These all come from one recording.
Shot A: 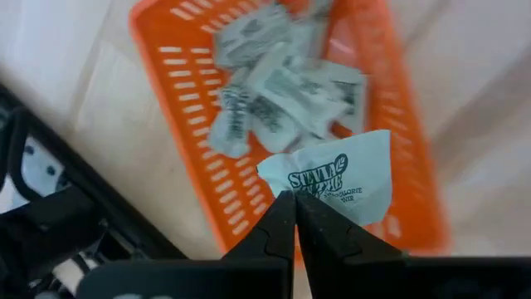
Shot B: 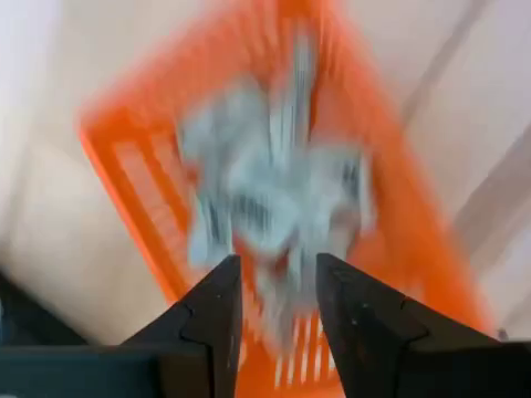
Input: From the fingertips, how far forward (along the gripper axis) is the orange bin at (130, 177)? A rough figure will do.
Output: Approximately 0.06 metres.
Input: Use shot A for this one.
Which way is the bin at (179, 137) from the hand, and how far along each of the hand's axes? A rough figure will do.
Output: Move the gripper 0.06 metres to the left, 0.01 metres up and 0.05 metres forward.
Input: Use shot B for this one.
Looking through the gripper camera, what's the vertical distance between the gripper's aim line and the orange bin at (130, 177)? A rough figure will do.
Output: Should be 0.01 metres up.
